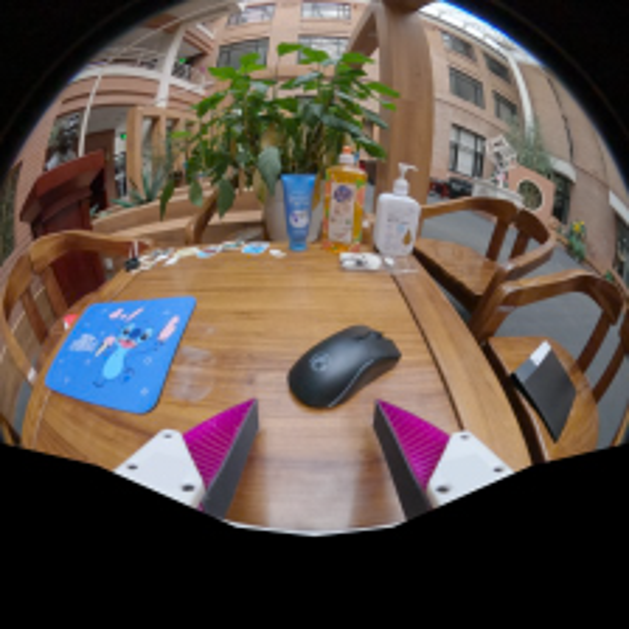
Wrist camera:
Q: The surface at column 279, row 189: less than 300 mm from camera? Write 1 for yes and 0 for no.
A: 0
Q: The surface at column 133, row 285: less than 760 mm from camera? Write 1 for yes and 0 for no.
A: 1
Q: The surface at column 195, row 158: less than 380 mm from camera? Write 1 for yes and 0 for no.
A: 0
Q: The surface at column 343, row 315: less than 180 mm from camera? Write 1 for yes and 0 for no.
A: 0
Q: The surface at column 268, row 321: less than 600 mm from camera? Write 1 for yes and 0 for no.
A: 1
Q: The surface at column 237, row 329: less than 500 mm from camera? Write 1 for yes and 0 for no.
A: 1
